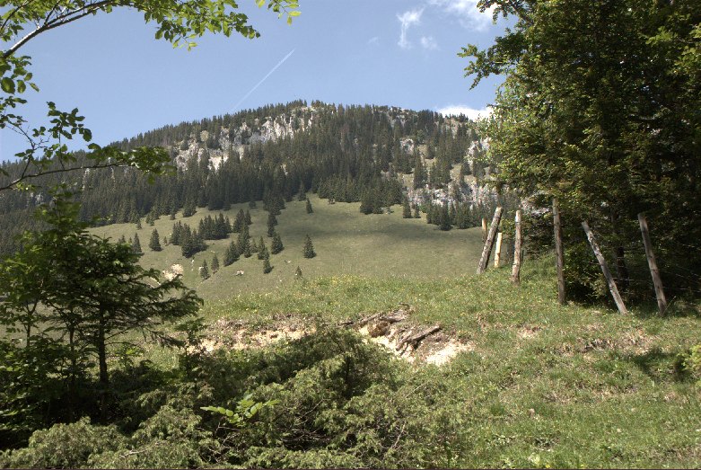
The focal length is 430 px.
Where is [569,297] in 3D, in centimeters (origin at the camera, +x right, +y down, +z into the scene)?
(892, 252, 1753)

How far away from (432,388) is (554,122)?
528 inches

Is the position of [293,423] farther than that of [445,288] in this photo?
No

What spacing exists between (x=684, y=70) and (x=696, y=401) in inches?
347

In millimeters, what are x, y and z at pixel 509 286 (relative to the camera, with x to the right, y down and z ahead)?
(7536, 2427, 20422)

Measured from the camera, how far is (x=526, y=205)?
2470 centimetres

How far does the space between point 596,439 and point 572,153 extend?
10.2 metres

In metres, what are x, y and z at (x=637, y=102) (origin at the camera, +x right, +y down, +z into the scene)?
(10.15, -4.66, 15.22)

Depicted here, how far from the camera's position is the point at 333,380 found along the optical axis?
279 inches

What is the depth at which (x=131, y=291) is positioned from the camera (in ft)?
23.6

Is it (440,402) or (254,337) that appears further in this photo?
(254,337)

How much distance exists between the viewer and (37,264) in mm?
6551

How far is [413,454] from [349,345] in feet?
7.86

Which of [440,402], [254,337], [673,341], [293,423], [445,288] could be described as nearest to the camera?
[293,423]

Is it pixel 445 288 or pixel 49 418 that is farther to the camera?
pixel 445 288

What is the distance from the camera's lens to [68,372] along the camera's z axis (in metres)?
6.96

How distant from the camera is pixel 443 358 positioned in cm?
1410

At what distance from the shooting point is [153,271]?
22.5 ft

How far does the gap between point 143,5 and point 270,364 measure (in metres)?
6.51

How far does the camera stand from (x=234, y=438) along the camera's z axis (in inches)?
236

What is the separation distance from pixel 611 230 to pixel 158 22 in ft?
53.7

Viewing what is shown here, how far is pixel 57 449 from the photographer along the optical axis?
5.22m

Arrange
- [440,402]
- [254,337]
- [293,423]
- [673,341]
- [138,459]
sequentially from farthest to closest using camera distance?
[254,337] → [673,341] → [440,402] → [293,423] → [138,459]
